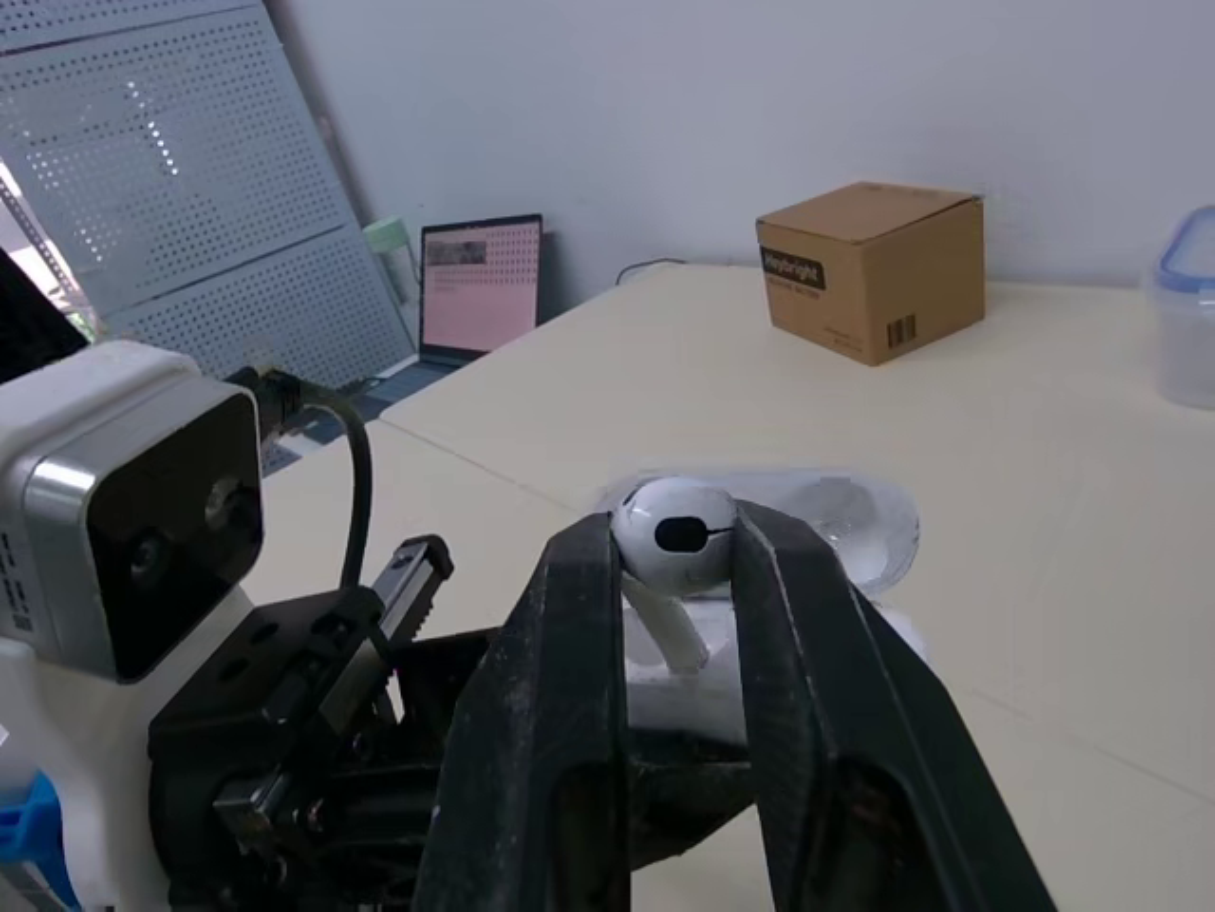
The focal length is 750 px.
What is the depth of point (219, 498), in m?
0.129
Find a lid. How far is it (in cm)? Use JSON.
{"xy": [855, 213], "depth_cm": 55.7}
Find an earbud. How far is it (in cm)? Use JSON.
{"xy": [672, 527], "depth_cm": 9.1}
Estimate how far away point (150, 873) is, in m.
0.126
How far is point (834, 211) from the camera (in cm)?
57.6
